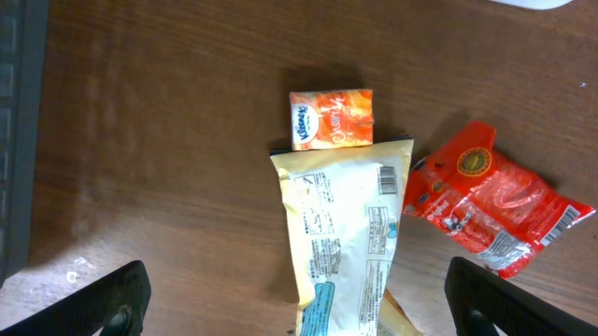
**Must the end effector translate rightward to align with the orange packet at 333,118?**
yes

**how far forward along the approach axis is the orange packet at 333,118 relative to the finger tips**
19.5cm

